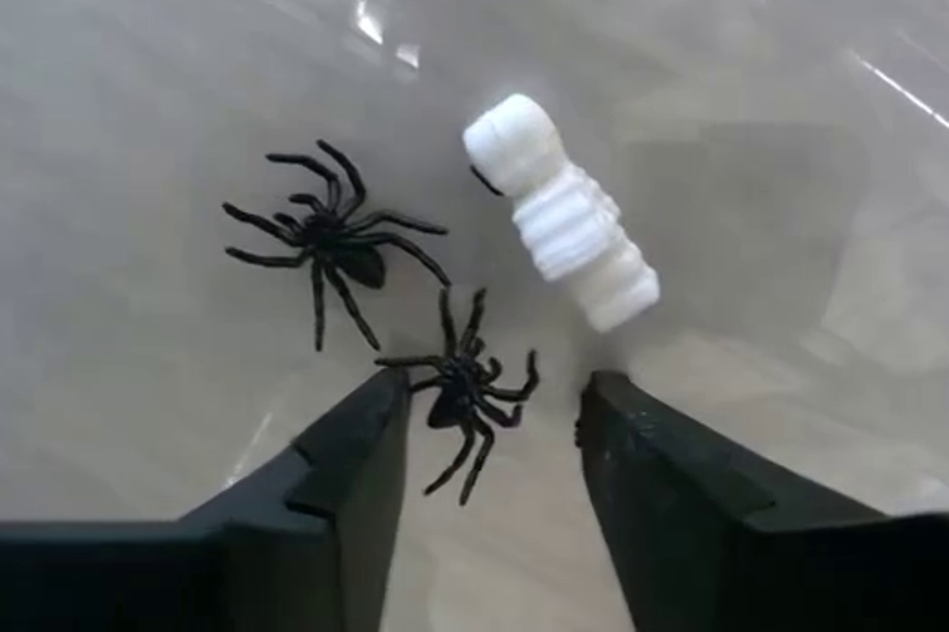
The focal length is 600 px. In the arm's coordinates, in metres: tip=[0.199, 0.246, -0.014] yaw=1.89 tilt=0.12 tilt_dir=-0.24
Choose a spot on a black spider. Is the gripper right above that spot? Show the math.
Black spider: pixel (468, 392)
Where the gripper would land: (507, 399)
Offset right in the image: about -0.007 m
Offset up in the image: about 0.009 m
Image right, in the arm's axes = (cos(yaw), sin(yaw)) = (cos(1.89), sin(1.89)) = (-0.314, 0.949)
Image up, in the arm's axes = (-sin(yaw), cos(yaw)) = (-0.949, -0.314)
Move = offset right * image right + offset up * image up = -0.007 * (-0.314, 0.949) + 0.009 * (-0.949, -0.314) = (-0.006, -0.009) m
Goal = tip + move = (0.199, 0.246) + (-0.006, -0.009) = (0.193, 0.237) m
Distance to move = sqrt((-0.006)^2 + (-0.009)^2) = 0.011 m
Lined up (within 0.02 m)? 0.011 < 0.02, so yes
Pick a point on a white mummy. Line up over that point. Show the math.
White mummy: pixel (559, 211)
Where the gripper would land: (507, 399)
Offset right in the image: about 0.006 m
Offset up in the image: about 0.039 m
Image right, in the arm's axes = (cos(yaw), sin(yaw)) = (cos(1.89), sin(1.89)) = (-0.314, 0.949)
Image up, in the arm's axes = (-sin(yaw), cos(yaw)) = (-0.949, -0.314)
Move = offset right * image right + offset up * image up = 0.006 * (-0.314, 0.949) + 0.039 * (-0.949, -0.314) = (-0.039, -0.007) m
Goal = tip + move = (0.199, 0.246) + (-0.039, -0.007) = (0.160, 0.239) m
Distance to move = sqrt((-0.039)^2 + (-0.007)^2) = 0.040 m
Lined up already (within 0.02 m)? 0.040 >= 0.02, so no
